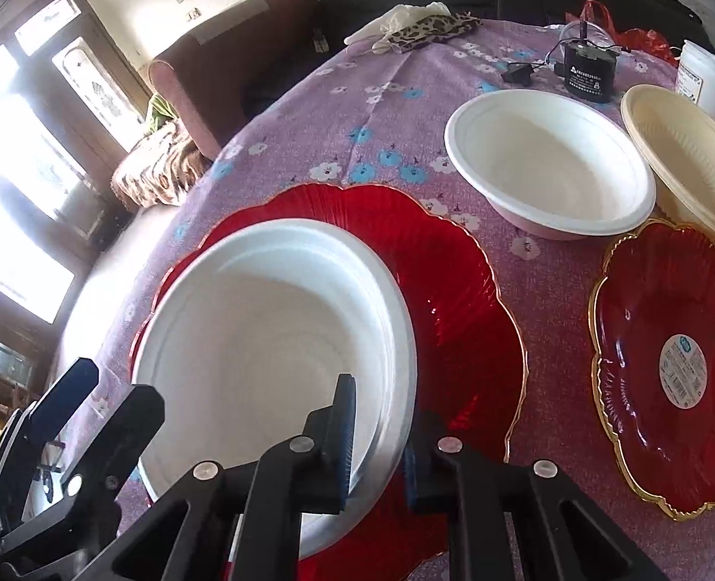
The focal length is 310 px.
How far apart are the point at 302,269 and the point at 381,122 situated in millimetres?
188

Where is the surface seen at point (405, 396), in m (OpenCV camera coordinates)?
(0.014, 0.031, 0.087)

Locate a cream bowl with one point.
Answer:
[696,155]

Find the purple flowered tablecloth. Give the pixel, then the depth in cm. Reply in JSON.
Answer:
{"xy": [324, 104], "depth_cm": 30.6}

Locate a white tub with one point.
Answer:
(707, 79)

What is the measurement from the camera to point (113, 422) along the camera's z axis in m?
0.071

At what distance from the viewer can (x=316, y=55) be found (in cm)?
111.1

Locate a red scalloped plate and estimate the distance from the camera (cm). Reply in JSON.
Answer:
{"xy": [456, 308], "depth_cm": 12.0}

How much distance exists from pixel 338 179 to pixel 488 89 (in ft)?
0.609

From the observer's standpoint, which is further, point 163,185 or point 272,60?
point 163,185

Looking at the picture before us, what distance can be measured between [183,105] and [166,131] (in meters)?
1.099

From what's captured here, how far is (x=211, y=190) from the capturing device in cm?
27.2

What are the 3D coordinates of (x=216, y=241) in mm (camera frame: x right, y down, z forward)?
(-85, -30, 175)

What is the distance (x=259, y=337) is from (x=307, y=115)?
25.3 cm

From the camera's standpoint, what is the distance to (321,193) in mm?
164

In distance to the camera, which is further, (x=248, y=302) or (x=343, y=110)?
(x=343, y=110)

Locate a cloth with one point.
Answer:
(413,17)

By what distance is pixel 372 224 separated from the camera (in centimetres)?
14.9

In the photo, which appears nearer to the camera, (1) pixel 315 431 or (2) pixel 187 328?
(1) pixel 315 431

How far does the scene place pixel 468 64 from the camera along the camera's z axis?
11.32 inches

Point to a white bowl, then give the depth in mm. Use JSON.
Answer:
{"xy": [268, 353], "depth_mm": 161}

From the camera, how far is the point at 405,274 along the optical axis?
13.7 centimetres

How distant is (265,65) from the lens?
1089 millimetres
